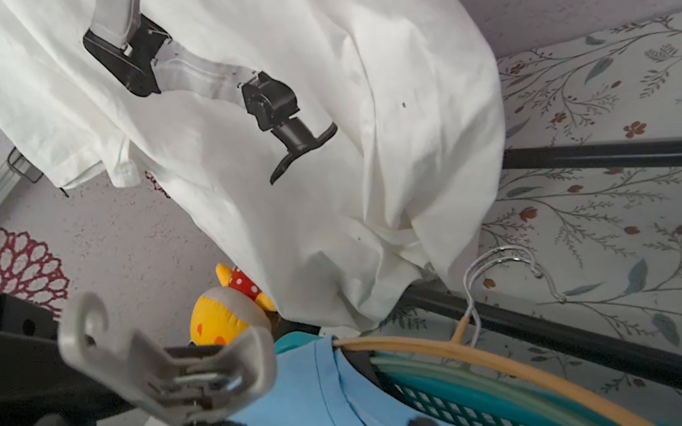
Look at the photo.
Can you tell how far the spot at pixel (96,125) is from the camera, in cm?
37.2 centimetres.
Which one is closer to the lens, the spot at pixel (380,418) or the spot at pixel (625,310), in this image?
The spot at pixel (380,418).
What's the camera's distance to the spot at pixel (671,170), in cm?
42.1 centimetres.
What is the depth value of the spot at pixel (594,133), in cm?
48.3 centimetres.
How far do you reckon the spot at pixel (442,310) is from the spot at pixel (625,310), in cm?
13.2 centimetres.
how far away is the spot at pixel (380,418) from the spot at pixel (96,125)
Report lengths in cm.
32.7 centimetres.
